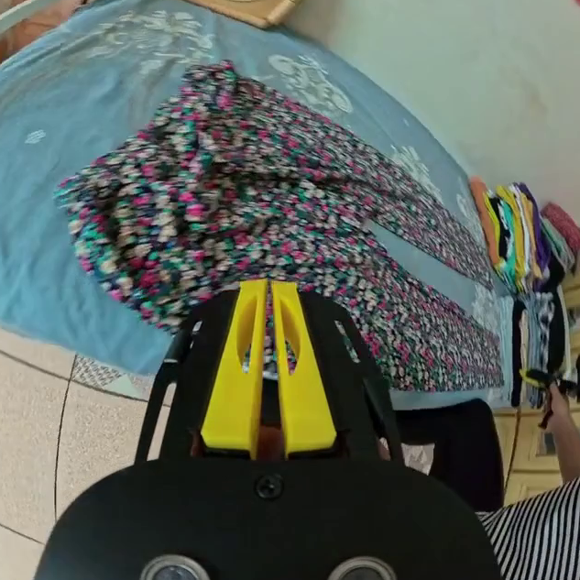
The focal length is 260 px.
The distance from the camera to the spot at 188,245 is 10.2 in.
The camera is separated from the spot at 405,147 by 27.4 in.
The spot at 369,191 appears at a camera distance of 19.5 in.
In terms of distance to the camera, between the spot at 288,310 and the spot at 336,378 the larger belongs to the spot at 288,310.
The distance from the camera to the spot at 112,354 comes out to 8.5 in.
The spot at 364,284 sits 16.1 in from the camera.
